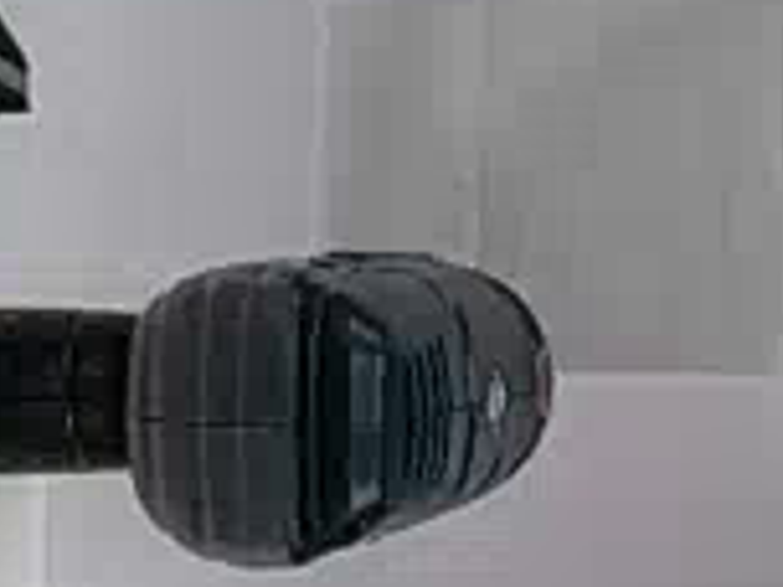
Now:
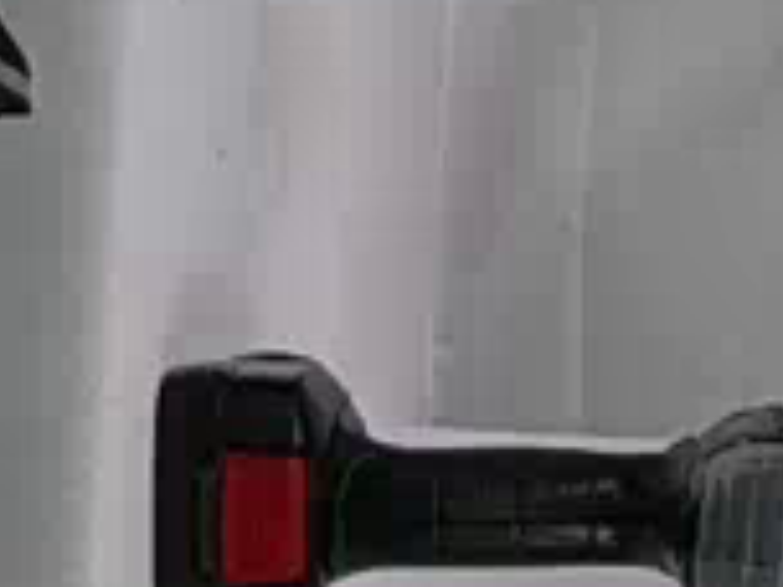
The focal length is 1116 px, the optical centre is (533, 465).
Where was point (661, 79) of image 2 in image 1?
[559, 29]
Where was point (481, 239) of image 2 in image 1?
[371, 206]
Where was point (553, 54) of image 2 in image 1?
[442, 6]
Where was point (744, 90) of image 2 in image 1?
[648, 37]
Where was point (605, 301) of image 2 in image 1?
[506, 267]
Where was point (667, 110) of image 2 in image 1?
[566, 62]
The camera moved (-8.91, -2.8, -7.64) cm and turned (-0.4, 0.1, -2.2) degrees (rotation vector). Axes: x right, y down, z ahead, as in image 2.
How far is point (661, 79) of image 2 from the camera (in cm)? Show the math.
Match in image 1: (559, 29)
Lens distortion: small
With the camera's turn undone = (559, 29) rotated by (0.4, -0.1, 2.2) degrees = (574, 21)
Disparity in x = 574 - 661 = -87 px
Pixels from centre = 574 - 533 = 41 px
Depth = (focal length * move right - pixels from centre * move ahead) / disparity = (1116 * (-8.91) - 41 * (-7.64)) / (-87) = (-9943.56 - (-313.24)) / (-87) = -9630.32 / (-87) = 110.7 cm
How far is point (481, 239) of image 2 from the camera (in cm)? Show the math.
Match in image 1: (371, 206)
Lens distortion: small
With the camera's turn undone = (371, 206) rotated by (0.4, -0.1, 2.2) degrees = (379, 192)
Disparity in x = 379 - 481 = -102 px
Pixels from centre = 379 - 533 = -154 px
Depth = (focal length * move right - pixels from centre * move ahead) / disparity = (1116 * (-8.91) - (-154) * (-7.64)) / (-102) = (-9943.56 - 1176.56) / (-102) = -11120.12 / (-102) = 109.0 cm
